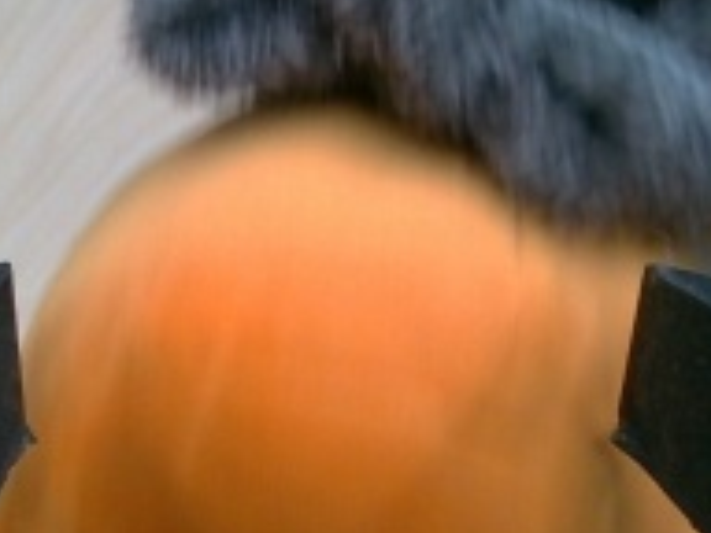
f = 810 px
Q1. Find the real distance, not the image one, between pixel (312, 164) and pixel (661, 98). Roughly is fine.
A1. 5 centimetres.

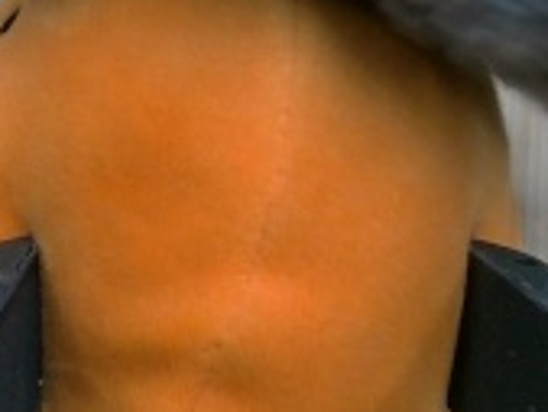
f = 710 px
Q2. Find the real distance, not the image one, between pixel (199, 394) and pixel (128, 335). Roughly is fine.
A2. 1 centimetre.

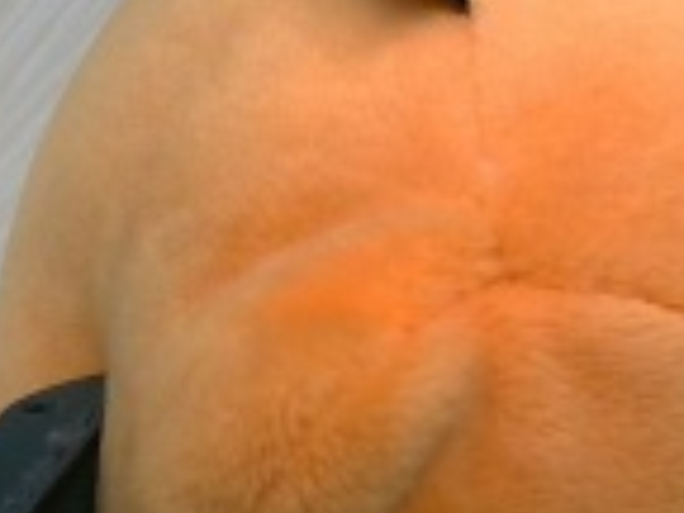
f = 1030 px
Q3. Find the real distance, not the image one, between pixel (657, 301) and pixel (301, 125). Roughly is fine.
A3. 3 centimetres.

